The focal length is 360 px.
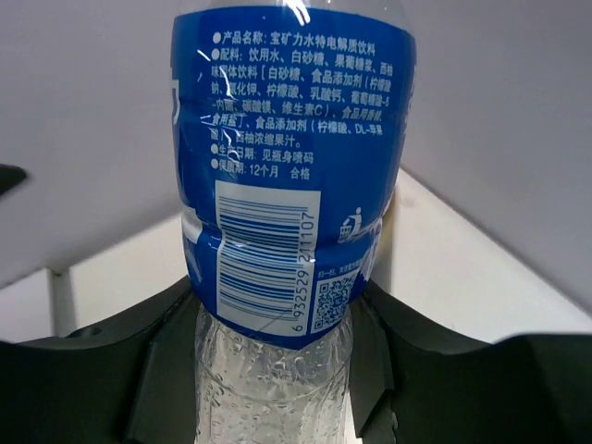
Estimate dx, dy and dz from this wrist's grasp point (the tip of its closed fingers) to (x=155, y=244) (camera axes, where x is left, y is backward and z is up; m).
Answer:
(0.284, -0.598, -0.019)

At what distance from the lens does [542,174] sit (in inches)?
18.83

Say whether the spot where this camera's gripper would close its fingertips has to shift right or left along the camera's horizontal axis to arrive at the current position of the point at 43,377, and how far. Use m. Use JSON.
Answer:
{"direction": "left", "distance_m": 0.016}

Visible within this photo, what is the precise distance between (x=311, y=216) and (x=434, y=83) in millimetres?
590

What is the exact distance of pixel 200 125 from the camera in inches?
2.93

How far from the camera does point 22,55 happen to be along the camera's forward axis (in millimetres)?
520

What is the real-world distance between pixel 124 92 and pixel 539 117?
0.630m

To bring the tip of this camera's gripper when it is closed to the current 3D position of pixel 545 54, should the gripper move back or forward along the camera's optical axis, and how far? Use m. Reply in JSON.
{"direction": "forward", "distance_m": 0.254}

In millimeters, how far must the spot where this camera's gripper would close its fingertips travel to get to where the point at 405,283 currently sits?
487

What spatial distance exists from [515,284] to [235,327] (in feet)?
1.957

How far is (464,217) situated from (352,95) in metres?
0.657

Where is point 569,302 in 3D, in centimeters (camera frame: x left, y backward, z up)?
(-40.3, -52.8, -11.0)

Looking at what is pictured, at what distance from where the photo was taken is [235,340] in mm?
94

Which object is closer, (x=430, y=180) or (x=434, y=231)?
(x=434, y=231)

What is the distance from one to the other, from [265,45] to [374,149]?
0.031 metres

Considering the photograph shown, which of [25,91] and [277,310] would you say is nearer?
[277,310]

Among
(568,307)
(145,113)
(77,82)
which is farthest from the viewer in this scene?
(145,113)

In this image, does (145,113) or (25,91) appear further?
(145,113)

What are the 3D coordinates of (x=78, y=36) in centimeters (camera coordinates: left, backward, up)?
(32.9, -54.0, 28.8)

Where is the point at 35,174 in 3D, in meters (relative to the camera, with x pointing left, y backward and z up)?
(0.455, -0.625, 0.093)

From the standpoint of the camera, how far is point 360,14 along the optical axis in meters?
0.066

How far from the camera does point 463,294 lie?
564 mm

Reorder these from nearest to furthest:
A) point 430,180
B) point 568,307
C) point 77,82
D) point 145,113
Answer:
point 568,307
point 77,82
point 145,113
point 430,180

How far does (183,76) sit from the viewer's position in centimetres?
7.6

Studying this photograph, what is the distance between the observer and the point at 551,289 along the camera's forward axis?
1.786 ft

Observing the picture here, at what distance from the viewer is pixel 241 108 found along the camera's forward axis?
0.071 m

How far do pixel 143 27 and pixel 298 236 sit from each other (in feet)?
2.106
